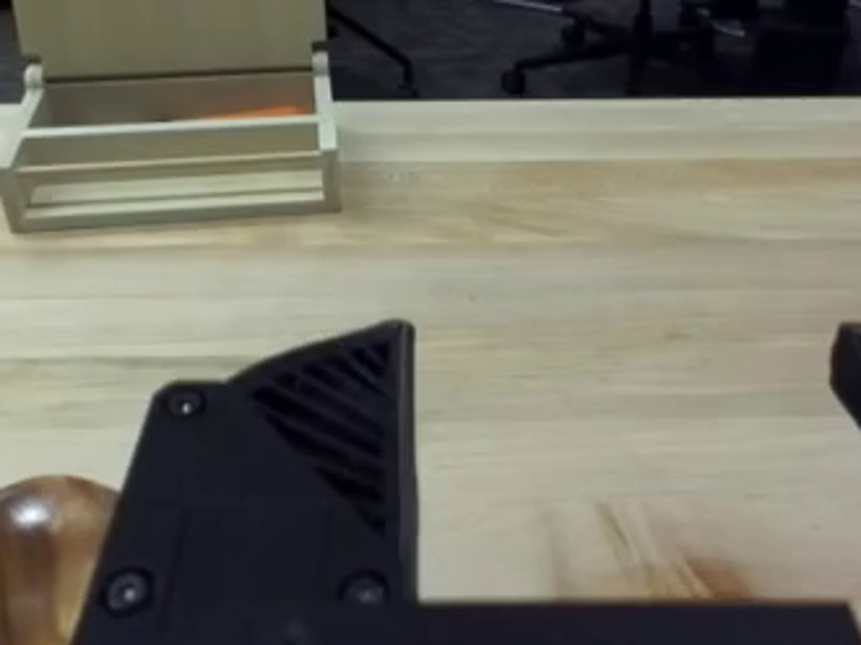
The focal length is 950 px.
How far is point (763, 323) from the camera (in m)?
0.463
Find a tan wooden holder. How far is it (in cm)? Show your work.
Location: (157, 149)
Edges: (35, 60), (320, 46)
Apparent size = sqrt((320 - 35)^2 + (60 - 46)^2) = 285 px
Actual size ≈ 17.3 cm
Distance = focal length * actual size / apparent size = 950 * 17.3 / 285 = 57.7 cm
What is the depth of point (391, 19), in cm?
312.0
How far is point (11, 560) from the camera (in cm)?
32.9
